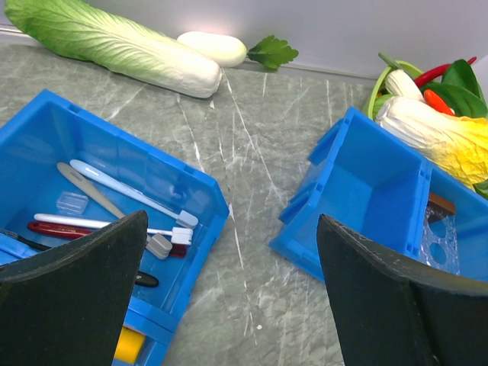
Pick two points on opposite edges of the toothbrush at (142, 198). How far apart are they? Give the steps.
Physical span ≈ 18.1 cm
Edge pixels: (70, 164), (196, 224)
Apparent span = √((196 − 70)² + (224 − 164)²) = 140 px
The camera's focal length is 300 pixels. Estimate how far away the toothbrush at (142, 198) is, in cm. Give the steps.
Distance = focal length × physical span / apparent span = 300 × 18.1 / 140 = 38.8 cm
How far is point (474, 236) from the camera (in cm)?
48.9
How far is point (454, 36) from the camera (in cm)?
63.0
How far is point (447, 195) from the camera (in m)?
0.489
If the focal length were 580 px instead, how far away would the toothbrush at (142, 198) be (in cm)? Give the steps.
Distance = focal length × physical span / apparent span = 580 × 18.1 / 140 = 75.0 cm
